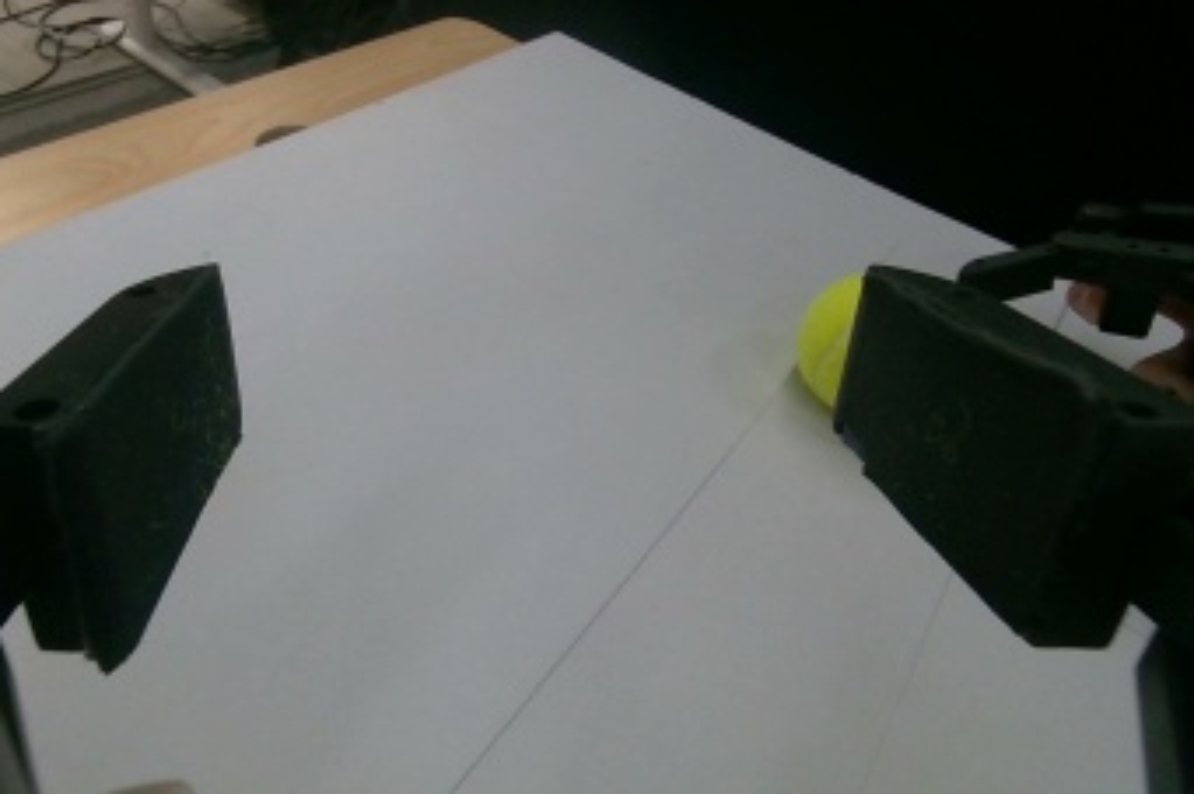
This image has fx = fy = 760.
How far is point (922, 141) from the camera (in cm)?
88.3
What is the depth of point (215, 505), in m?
0.26
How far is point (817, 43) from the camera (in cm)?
98.1
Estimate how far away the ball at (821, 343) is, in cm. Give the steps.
Real size ≈ 4.9 cm
Opposite edges: (811, 393), (836, 281)
Size in pixels = sqrt((836 - 811)^2 + (393 - 281)^2) = 115 px
Distance from the camera = focal length * real size / size in pixels = 760 * 4.9 / 115 = 32.4 cm
